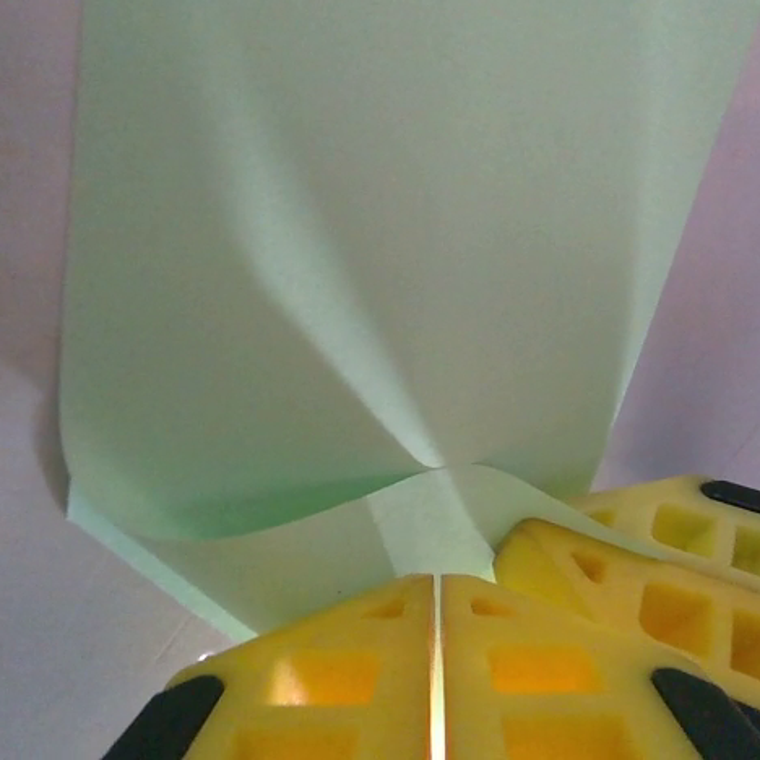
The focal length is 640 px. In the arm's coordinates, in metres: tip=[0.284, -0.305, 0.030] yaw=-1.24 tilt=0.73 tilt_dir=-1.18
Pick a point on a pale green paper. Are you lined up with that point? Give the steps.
Pale green paper: pixel (380, 211)
Going straight down, the gripper lands at: (396, 573)
Offset right in the image ≈ 0.001 m
Offset up in the image ≈ 0.056 m
Image right, in the arm's axes = (cos(yaw), sin(yaw)) = (cos(-1.24), sin(-1.24)) = (0.325, -0.946)
Image up, in the arm's axes = (-sin(yaw), cos(yaw)) = (0.946, 0.325)
Move = offset right * image right + offset up * image up = 0.001 * (0.325, -0.946) + 0.056 * (0.946, 0.325) = (0.053, 0.017) m
New position = tip + move = (0.284, -0.305) + (0.053, 0.017) = (0.337, -0.288) m
Length of the move = sqrt(0.053^2 + 0.017^2) = 0.056 m
Lined up (within 0.02 m)? 0.056 >= 0.02, so no
